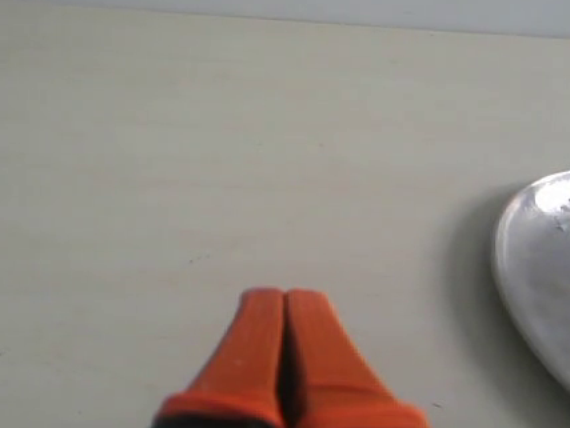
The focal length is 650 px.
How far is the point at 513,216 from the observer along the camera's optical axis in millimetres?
409

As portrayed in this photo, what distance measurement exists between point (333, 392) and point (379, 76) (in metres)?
0.51

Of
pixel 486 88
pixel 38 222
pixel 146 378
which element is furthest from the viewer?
pixel 486 88

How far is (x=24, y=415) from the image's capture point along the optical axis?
0.953 feet

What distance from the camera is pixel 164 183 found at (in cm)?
42.4

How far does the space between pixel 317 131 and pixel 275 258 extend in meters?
0.14

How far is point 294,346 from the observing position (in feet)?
0.32

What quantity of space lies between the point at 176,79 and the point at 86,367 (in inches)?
11.24

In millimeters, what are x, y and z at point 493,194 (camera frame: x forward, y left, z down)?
(450, -142, -14)

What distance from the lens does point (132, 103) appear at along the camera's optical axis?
1.628ft

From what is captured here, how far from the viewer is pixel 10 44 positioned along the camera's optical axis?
0.55m

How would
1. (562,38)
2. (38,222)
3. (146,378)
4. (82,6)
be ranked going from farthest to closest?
(562,38) → (82,6) → (38,222) → (146,378)

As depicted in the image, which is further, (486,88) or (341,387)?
(486,88)

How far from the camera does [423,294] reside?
1.212ft

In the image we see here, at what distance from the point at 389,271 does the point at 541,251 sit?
0.325 ft

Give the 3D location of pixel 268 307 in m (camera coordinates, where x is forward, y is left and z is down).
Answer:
(0.110, 0.003, 0.015)

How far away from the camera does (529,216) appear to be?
41.9 centimetres

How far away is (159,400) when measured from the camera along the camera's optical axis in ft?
0.99

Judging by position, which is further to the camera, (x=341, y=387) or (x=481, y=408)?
(x=481, y=408)

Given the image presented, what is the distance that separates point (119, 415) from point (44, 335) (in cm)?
6.0

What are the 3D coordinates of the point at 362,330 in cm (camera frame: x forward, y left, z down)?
(34.5, -4.0, 6.0)

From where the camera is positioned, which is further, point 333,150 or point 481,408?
point 333,150

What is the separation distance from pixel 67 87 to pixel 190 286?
0.23m
